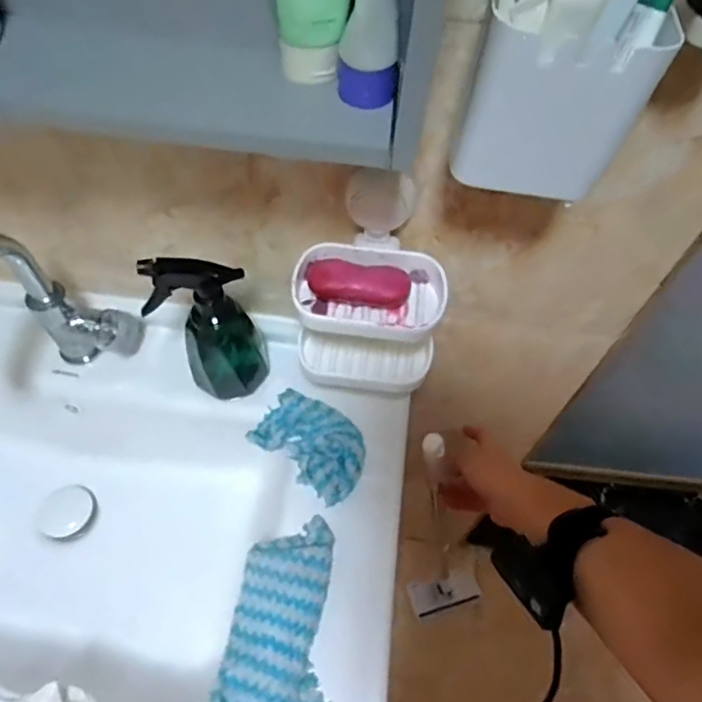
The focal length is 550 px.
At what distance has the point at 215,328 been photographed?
1.788 ft

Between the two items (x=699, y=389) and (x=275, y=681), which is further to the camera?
(x=699, y=389)

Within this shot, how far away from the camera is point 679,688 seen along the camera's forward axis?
0.328 metres

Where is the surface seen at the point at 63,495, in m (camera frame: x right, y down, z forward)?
(-0.353, 0.178, 0.680)

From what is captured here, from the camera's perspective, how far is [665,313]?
1.008 meters

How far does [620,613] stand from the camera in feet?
1.232

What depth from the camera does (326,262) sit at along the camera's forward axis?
1.593 feet

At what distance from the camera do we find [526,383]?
2.329 feet

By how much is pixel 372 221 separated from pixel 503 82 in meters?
0.183

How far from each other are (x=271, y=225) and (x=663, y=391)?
0.952 m

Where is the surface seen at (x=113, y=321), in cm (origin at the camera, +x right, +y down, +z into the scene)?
(-24.8, -3.1, 57.8)

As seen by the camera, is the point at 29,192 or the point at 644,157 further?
the point at 29,192

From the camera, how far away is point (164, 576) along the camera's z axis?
26.90 inches

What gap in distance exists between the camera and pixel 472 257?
54.3 centimetres

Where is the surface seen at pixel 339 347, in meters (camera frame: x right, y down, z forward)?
(-0.012, -0.004, 0.581)

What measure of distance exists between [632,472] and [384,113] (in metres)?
1.203

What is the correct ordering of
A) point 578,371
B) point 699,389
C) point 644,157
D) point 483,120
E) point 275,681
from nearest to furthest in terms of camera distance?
point 483,120, point 644,157, point 275,681, point 578,371, point 699,389

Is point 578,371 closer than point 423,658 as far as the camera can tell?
Yes

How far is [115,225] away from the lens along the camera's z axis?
0.564m

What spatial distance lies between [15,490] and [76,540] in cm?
9.5

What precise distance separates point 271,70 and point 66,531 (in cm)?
56.9

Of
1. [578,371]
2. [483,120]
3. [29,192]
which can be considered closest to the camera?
[483,120]

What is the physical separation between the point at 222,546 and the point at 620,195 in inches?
22.91
